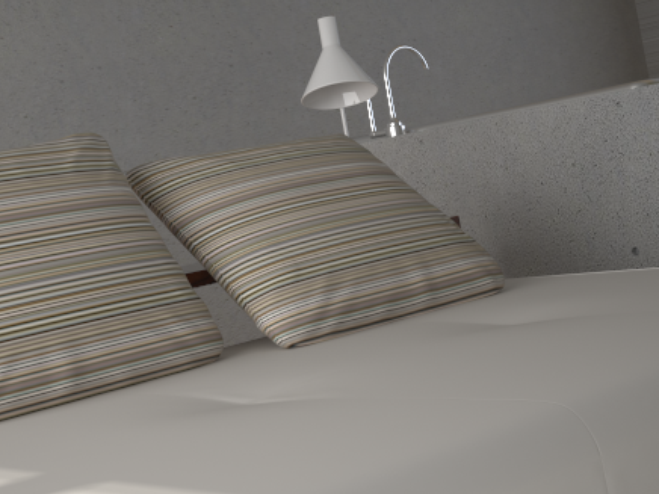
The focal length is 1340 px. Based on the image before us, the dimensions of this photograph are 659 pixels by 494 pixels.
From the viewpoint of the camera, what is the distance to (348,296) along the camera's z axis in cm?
323

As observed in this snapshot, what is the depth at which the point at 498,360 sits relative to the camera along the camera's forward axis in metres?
2.46

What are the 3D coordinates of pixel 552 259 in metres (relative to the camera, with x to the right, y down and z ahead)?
(0.75, 0.04, 4.60)

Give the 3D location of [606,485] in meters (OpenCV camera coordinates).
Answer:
(0.39, 0.33, 1.95)

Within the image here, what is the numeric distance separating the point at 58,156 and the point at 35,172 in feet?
0.36

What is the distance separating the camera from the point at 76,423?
2532 mm

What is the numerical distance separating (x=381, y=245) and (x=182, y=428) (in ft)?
3.92

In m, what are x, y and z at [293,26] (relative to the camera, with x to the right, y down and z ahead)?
(-0.19, -1.16, 6.94)

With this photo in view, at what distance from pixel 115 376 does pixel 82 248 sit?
30 centimetres

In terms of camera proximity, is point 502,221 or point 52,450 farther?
point 502,221

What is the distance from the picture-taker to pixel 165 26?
639cm

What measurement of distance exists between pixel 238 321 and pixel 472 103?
7.06ft

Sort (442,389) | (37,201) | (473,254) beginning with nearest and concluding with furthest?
(442,389)
(37,201)
(473,254)

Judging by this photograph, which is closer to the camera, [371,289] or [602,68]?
[371,289]

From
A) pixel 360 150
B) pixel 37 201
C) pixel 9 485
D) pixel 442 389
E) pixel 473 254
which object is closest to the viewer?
pixel 9 485

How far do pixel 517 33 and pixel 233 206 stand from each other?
5129 millimetres

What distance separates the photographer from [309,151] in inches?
142

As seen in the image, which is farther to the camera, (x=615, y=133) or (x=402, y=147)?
(x=402, y=147)

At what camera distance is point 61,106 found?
19.6 ft

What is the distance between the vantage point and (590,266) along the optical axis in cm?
449

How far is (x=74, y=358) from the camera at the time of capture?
2.82 m

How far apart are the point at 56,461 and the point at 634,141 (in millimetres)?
2627

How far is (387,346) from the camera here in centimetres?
289
